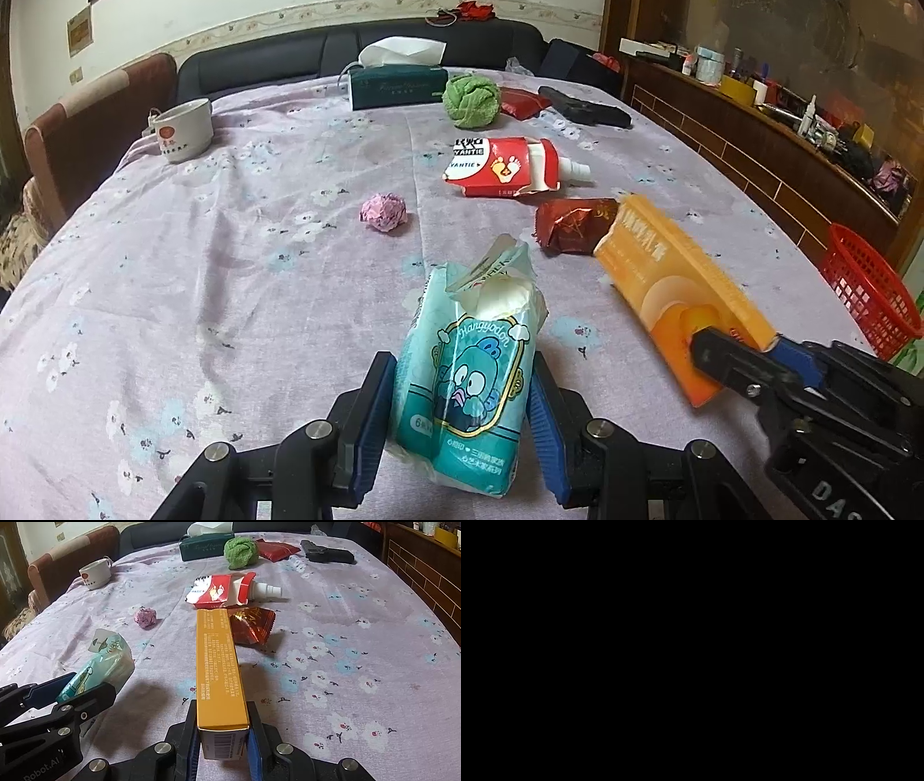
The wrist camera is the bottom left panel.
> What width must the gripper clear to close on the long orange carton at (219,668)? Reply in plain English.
I'd estimate 23mm.
